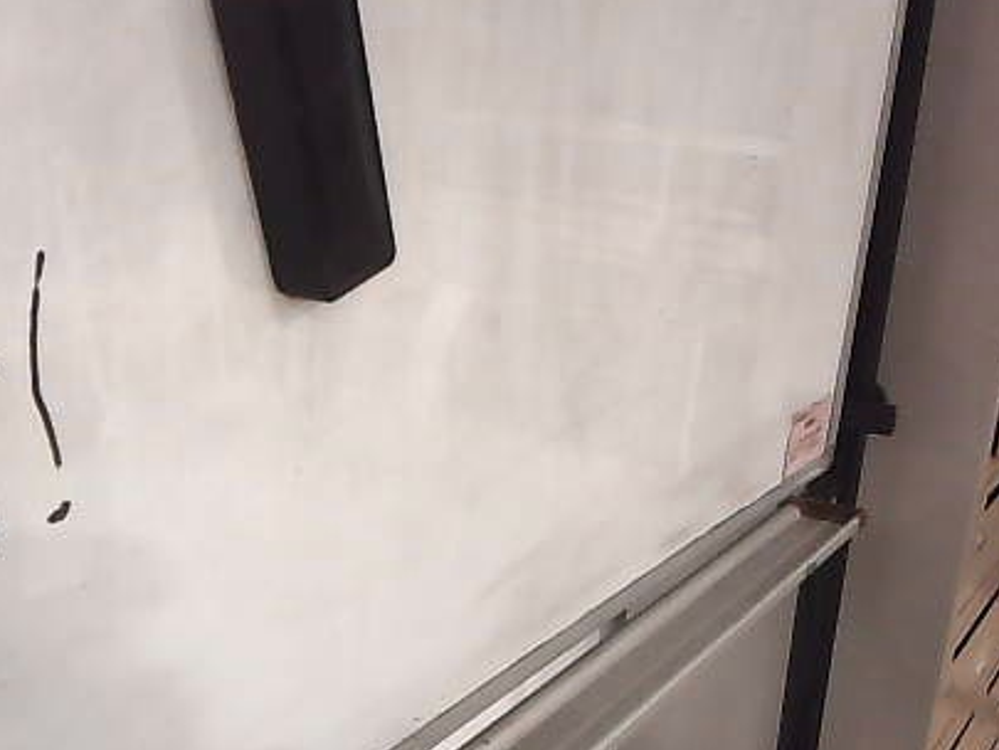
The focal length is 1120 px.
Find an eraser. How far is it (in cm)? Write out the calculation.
Position in the image: (302, 117)
Edge pixels: (240, 135), (374, 114)
Apparent span = √((374 - 240)² + (135 - 114)²) = 136 px
Real span ≈ 5.2 cm
Distance = focal length × real span / apparent span = 1120 × 5.2 / 136 = 42.8 cm
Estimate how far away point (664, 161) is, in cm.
70.4
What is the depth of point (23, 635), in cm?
40.2
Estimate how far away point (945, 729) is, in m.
1.276
